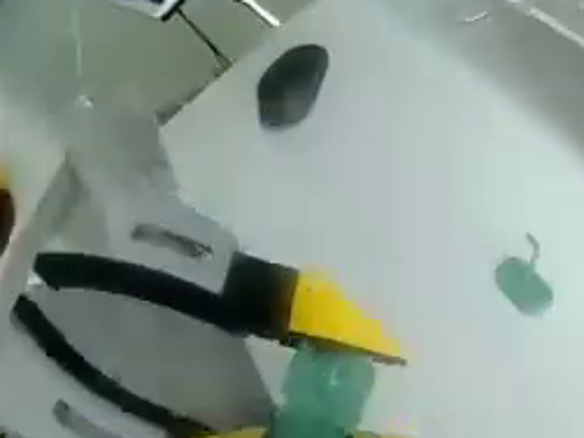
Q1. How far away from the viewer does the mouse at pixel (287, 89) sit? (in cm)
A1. 48

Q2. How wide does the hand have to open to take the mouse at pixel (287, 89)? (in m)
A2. 0.06

